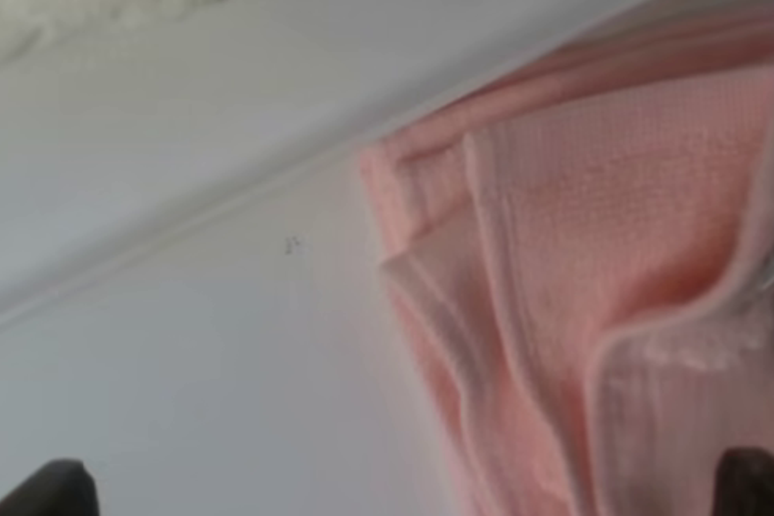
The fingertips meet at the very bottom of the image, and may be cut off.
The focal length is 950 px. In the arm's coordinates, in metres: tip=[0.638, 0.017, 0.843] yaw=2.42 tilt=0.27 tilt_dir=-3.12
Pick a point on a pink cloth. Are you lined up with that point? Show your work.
Pink cloth: pixel (586, 219)
Spot straight below the gripper: (291, 285)
Gap right in the picture: about 0.065 m
Gap up in the picture: about 0.017 m
Picture right, in the arm's axes = (cos(yaw), sin(yaw)) = (cos(2.42), sin(2.42)) = (-0.751, 0.661)
Picture up, in the arm's axes = (-sin(yaw), cos(yaw)) = (-0.661, -0.751)
Move = gap right * picture right + gap up * picture up = 0.065 * (-0.751, 0.661) + 0.017 * (-0.661, -0.751) = (-0.060, 0.030) m
Goal = tip + move = (0.638, 0.017) + (-0.060, 0.030) = (0.578, 0.047) m
Distance to move = sqrt((-0.060)^2 + 0.030^2) = 0.067 m
Lined up (within 0.02 m)? 0.067 >= 0.02, so no
